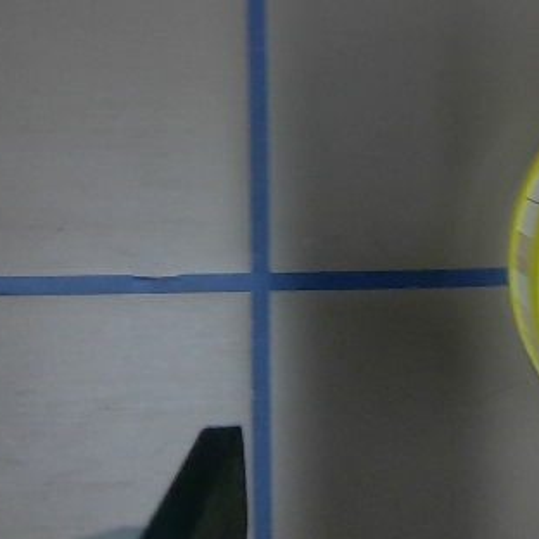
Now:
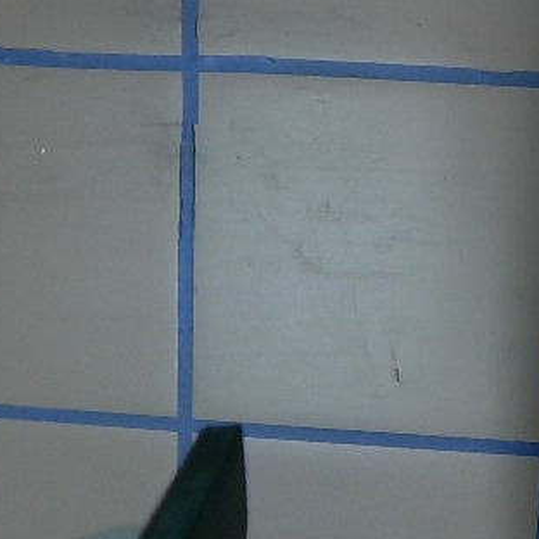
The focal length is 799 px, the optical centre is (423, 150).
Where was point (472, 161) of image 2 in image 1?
[138, 384]
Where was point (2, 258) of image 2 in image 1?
out of view
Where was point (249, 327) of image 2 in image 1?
out of view
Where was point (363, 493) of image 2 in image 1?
out of view
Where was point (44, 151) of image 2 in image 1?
out of view
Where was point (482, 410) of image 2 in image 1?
out of view
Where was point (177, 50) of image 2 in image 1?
out of view
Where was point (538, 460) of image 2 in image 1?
out of view
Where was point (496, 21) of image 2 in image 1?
[154, 220]
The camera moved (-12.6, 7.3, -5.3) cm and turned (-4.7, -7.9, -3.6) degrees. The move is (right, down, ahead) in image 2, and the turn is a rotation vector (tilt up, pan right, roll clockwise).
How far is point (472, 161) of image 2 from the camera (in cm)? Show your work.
Match in image 1: (138, 384)
Lens distortion: small
Without the rotation = (138, 384) rotated by (4.7, 7.9, 3.6) degrees = (250, 293)
Shift in x = 250 - 472 = -222 px
Pixels from centre = 250 - 423 = -173 px
Depth = (focal length × move right - pixels from centre × move ahead) / shift = (799 × (-12.6) - (-173) × (-5.3)) / (-222) = (-10067.4 - 916.9) / (-222) = -10984.3 / (-222) = 49.5 cm
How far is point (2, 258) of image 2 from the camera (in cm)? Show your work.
Match in image 1: out of view, so can't triangulate
Depth by eye ≈ 51.7 cm
